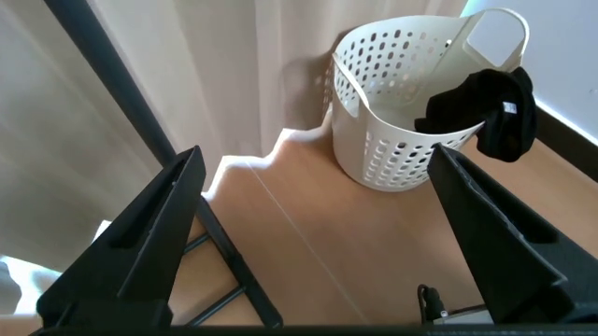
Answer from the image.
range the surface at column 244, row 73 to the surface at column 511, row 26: 0.817 m.
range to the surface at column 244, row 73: 0.630 m.
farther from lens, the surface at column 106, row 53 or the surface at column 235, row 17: The surface at column 235, row 17.
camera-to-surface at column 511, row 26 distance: 0.892 m.
